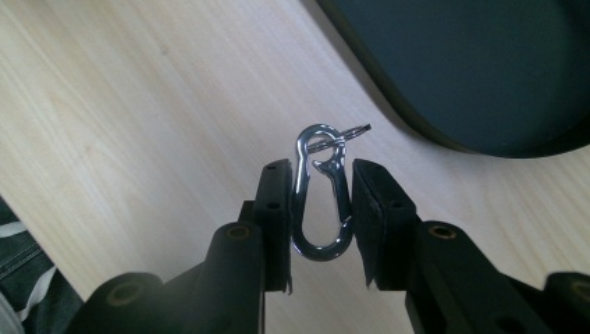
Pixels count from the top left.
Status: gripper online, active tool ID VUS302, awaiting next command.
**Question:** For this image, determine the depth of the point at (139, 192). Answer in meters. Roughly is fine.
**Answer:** 0.20

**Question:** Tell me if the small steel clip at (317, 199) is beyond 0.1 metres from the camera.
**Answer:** yes

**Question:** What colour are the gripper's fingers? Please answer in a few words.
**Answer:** Black

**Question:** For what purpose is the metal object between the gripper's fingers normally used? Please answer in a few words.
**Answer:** Clipping or fastening things together

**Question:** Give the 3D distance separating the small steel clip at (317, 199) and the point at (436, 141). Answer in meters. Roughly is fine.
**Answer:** 0.08

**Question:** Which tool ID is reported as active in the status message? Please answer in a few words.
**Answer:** VUS302

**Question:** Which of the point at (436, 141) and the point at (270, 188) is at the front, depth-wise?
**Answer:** point at (270, 188)

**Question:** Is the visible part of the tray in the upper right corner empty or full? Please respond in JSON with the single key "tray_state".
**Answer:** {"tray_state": "empty"}

